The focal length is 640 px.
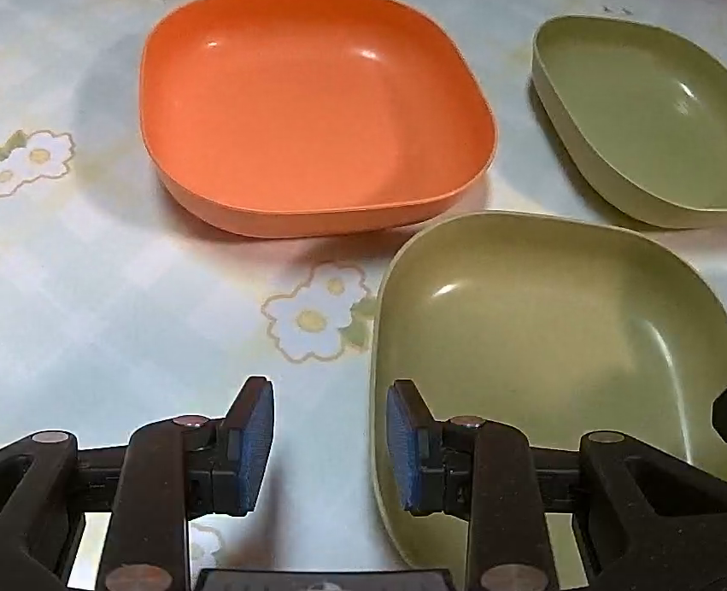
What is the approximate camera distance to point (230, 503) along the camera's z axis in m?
0.10

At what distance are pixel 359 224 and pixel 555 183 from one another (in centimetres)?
10.5

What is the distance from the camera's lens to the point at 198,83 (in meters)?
0.26

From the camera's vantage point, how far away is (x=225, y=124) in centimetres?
24.9

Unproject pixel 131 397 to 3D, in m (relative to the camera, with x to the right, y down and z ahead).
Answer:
(-0.071, 0.032, 0.187)

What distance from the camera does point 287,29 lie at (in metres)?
0.28

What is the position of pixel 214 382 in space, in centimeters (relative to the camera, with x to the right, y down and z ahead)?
(-4.6, 2.7, 19.5)

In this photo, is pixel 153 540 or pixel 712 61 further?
pixel 712 61

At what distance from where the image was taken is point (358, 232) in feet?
0.77

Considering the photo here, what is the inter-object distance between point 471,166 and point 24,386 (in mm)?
176

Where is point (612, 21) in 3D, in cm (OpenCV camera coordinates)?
(13.5, -14.2, 30.1)

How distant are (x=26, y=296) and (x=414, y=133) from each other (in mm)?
166

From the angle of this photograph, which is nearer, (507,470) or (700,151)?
(507,470)

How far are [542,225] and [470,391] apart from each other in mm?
62

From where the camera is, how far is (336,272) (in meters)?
0.22

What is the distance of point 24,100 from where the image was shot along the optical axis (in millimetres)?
247

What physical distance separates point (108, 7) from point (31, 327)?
19.3 centimetres

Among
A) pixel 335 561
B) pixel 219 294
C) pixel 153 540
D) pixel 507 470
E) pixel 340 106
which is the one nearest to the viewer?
pixel 153 540

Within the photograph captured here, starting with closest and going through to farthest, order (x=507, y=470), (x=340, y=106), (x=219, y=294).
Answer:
(x=507, y=470) < (x=219, y=294) < (x=340, y=106)

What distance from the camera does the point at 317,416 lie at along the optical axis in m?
0.19

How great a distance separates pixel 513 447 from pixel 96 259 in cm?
16.8

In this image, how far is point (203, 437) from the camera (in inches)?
3.87

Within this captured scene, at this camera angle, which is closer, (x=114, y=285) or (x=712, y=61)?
(x=114, y=285)
